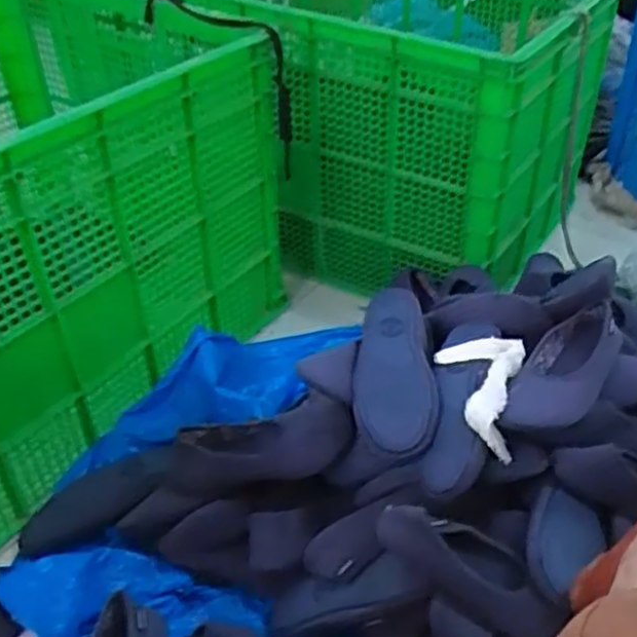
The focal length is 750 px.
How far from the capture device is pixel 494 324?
0.994 metres

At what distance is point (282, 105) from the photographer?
1325 millimetres

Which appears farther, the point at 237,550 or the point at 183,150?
the point at 183,150

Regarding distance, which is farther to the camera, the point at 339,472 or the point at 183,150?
the point at 183,150

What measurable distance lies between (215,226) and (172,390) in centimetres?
28.5

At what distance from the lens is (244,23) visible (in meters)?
1.259

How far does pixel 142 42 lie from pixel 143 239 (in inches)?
19.11

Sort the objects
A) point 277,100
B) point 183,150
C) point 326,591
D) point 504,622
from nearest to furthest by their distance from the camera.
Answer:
point 504,622
point 326,591
point 183,150
point 277,100

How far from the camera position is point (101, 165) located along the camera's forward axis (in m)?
1.040

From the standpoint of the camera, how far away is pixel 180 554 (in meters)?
1.022

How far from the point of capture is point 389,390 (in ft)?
3.008

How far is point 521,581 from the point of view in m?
0.797

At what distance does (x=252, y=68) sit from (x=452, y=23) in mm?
1242

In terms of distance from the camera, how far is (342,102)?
138.0 cm

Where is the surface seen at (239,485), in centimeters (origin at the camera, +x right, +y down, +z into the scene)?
(-10.4, 22.4, 100.6)

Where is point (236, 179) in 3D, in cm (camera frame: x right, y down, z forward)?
(-13.4, -23.1, 130.4)

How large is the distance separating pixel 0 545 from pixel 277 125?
0.803 meters

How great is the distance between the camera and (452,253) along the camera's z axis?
1405 mm

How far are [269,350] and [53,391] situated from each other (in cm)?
42.8

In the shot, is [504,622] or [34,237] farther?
[34,237]

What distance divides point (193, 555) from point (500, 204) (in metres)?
0.789

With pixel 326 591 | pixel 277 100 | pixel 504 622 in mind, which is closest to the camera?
pixel 504 622

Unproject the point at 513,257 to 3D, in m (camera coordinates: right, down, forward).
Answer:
(0.398, -0.124, 1.514)
